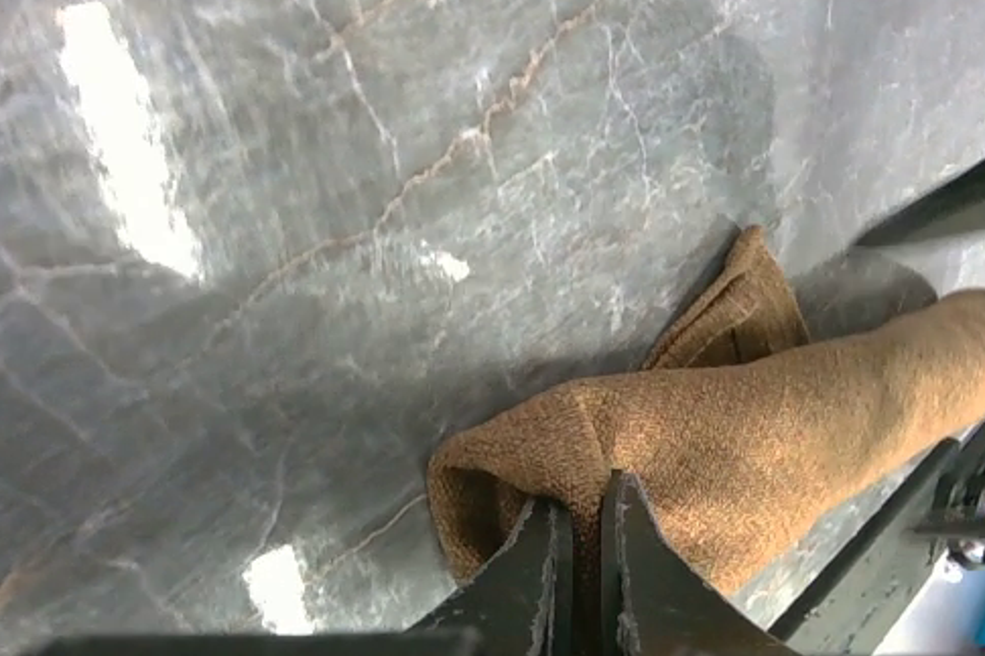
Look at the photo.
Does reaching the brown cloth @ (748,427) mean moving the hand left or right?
right

